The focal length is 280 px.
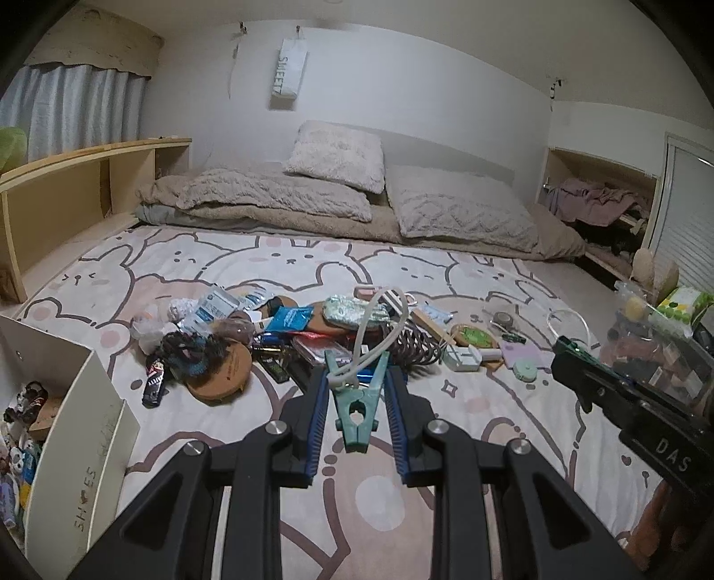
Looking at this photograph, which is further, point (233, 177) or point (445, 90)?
point (445, 90)

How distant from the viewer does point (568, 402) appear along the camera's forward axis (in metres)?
0.345

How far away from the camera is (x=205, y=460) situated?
0.063 meters

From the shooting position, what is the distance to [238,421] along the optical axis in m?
0.277

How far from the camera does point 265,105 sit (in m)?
0.951

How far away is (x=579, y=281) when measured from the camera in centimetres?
88.0

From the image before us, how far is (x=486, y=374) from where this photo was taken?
16.03 inches

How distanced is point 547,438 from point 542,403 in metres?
0.074

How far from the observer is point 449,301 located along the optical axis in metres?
0.607

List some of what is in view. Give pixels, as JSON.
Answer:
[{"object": "box", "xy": [76, 402]}, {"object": "clip", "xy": [357, 415]}]

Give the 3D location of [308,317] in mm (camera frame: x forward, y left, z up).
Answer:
(425, 72, -18)

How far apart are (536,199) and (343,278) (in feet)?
4.850

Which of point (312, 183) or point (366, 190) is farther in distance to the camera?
point (366, 190)

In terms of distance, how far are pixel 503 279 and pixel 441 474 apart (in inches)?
33.34

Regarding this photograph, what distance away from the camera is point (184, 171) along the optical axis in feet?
3.368

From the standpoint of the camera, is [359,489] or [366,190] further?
[366,190]

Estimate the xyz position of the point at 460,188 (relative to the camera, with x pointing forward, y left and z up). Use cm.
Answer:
(100.5, -43.9, 48.7)

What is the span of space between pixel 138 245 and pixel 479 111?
157.5cm
